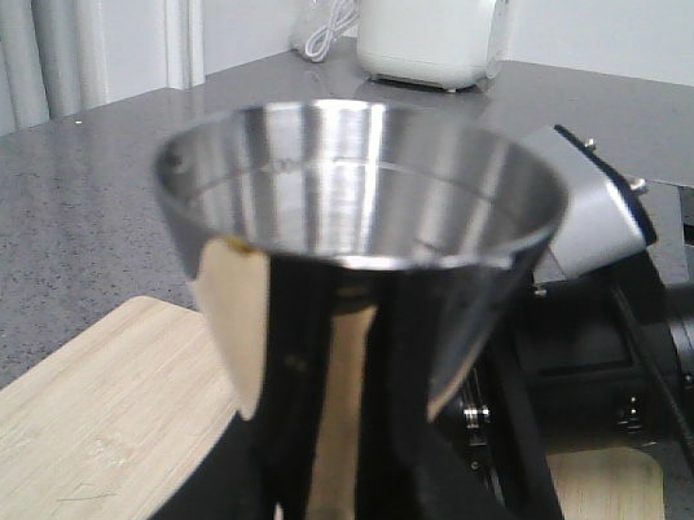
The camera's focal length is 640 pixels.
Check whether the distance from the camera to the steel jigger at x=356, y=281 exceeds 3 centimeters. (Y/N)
Y.
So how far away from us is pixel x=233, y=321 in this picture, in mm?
About 68 millimeters.
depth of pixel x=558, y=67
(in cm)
About 118.5 centimeters.
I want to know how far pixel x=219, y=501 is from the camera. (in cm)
About 6.9 centimeters.
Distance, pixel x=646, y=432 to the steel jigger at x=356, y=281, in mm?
About 206 millimeters.
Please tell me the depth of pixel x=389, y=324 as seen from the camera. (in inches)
About 2.4 inches.
